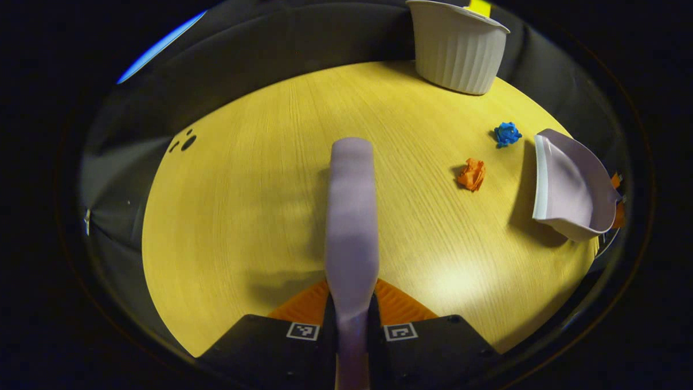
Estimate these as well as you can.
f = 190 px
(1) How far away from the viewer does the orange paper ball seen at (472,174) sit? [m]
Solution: The orange paper ball seen at (472,174) sits about 0.174 m away.
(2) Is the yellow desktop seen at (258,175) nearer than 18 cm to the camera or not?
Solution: No
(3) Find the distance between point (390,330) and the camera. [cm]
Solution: Estimated at 6.3 cm.
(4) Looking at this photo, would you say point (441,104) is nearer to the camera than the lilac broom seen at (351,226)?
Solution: No
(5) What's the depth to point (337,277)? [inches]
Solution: Approximately 3.9 in.
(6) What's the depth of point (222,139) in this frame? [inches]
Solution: Around 11.0 in.
